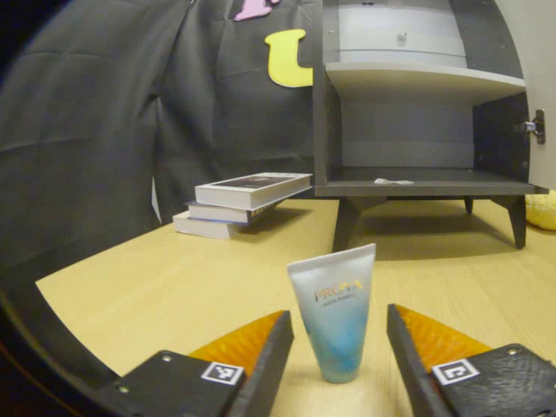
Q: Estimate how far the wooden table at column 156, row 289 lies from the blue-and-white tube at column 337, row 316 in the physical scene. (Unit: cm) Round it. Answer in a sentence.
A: The direct distance between the blue-and-white tube at column 337, row 316 and the wooden table at column 156, row 289 works out to 33 centimetres.
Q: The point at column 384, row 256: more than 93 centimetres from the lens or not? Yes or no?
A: No.
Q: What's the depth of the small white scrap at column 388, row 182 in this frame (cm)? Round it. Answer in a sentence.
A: From the viewpoint of this photo, the small white scrap at column 388, row 182 is 34 centimetres away.
